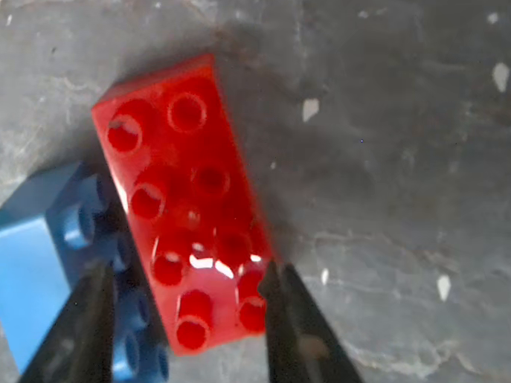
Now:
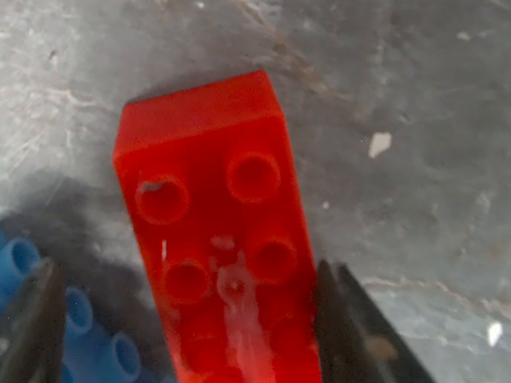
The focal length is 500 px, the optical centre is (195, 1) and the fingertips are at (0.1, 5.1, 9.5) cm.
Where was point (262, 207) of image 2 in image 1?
[200, 141]
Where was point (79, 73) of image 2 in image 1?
[73, 63]
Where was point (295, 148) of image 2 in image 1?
[239, 111]
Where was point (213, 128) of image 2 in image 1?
[161, 84]
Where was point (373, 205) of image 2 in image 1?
[313, 164]
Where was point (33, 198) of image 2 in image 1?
[43, 166]
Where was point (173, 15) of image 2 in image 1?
[138, 14]
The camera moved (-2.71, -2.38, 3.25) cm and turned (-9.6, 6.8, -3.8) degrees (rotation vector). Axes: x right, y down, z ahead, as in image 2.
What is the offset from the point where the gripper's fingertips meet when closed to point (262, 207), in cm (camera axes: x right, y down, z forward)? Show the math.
Match in image 1: (200, 141)
Lens distortion: small
Corrected for the turn = (200, 141) rotated by (9.6, -6.8, 3.8) degrees = (135, 53)
Shift in y = 53 - 207 = -154 px
Pixels from centre = 53 - 1 = 52 px
Depth = (focal length × move down - pixels from centre × move ahead) / shift = (500 × (-2.38) - 52 × 3.25) / (-154) = (-1190 - 169) / (-154) = -1359 / (-154) = 8.8 cm
Right of the camera ≈ 1.2 cm
Down from the camera ≈ 3.4 cm
From the fingertips = (right, down, depth) - fingertips = (1.2, 3.4, 8.8) - (0.1, 5.1, 9.5) = (1.1, -1.7, -0.7) cm
Would closing now pinch that exact spot? maybe
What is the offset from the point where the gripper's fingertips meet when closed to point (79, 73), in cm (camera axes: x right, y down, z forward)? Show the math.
Match in image 1: (73, 63)
Lens distortion: small
Corrected for the turn = (73, 63) rotated by (9.6, -6.8, 3.8) degrees = (8, -31)
Shift in y = -31 - 73 = -104 px
Pixels from centre = -31 - 1 = -32 px
Depth = (focal length × move down - pixels from centre × move ahead) / shift = (500 × (-2.38) - (-32) × 3.25) / (-104) = (-1190 - (-104)) / (-104) = -1086 / (-104) = 10.4 cm
Right of the camera = (x - centre x) × depth / focal length = (79 - 195) × 10.4 / 500 = -2.4 cm
Down from the camera = (y - centre y) × depth / focal length = (73 - 1) × 10.4 / 500 = 1.5 cm
From the fingertips = (right, down, depth) - fingertips = (-2.4, 1.5, 10.4) - (0.1, 5.1, 9.5) = (-2.5, -3.6, 0.9) cm
Would closing now pinch that exact spot? no
